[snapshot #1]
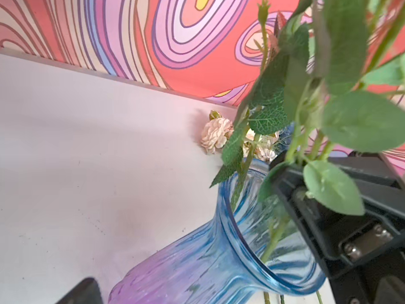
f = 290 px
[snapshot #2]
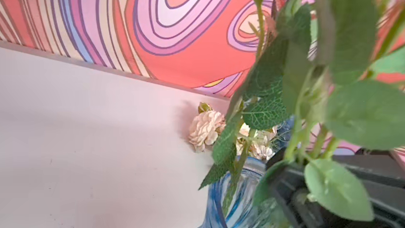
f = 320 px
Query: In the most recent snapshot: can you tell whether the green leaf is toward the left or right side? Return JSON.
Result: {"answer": "right"}
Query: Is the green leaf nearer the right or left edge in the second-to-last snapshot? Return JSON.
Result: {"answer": "right"}
